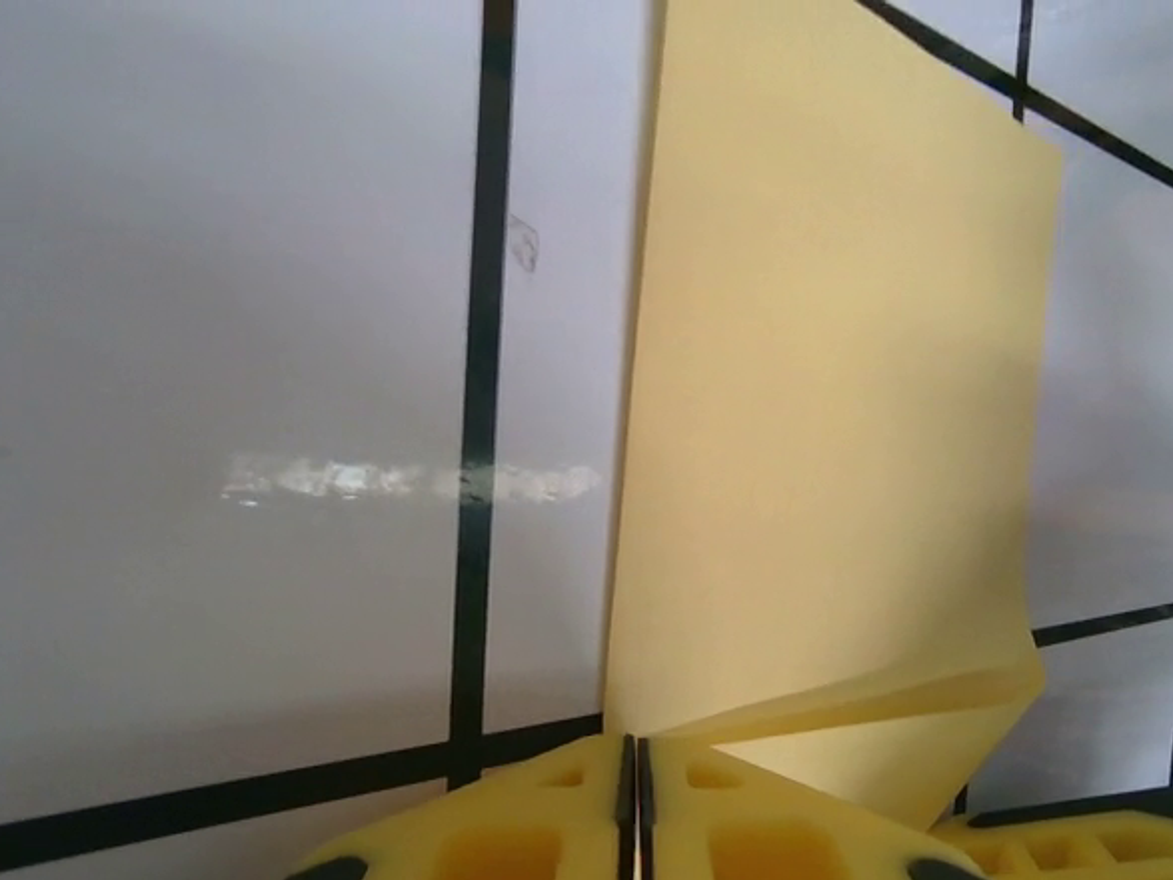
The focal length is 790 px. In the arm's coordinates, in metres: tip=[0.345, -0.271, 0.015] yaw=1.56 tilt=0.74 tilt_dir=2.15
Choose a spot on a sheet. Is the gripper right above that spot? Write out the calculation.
Sheet: at (830, 401)
Where the gripper would land: (610, 757)
Gap right in the image ≈ 0.039 m
Gap up in the image ≈ 0.044 m
Image right, in the arm's axes = (cos(yaw), sin(yaw)) = (cos(1.56), sin(1.56)) = (0.011, 1.000)
Image up, in the arm's axes = (-sin(yaw), cos(yaw)) = (-1.000, 0.011)
Move = gap right · image right + gap up · image up = 0.039 · (0.011, 1.000) + 0.044 · (-1.000, 0.011) = (-0.044, 0.039) m
Goal = tip + move = (0.345, -0.271) + (-0.044, 0.039) = (0.301, -0.232) m
Length of the move = √((-0.044)² + 0.039²) = 0.059 m
Lined up (within 0.02 m)? 0.059 ≥ 0.02, so no
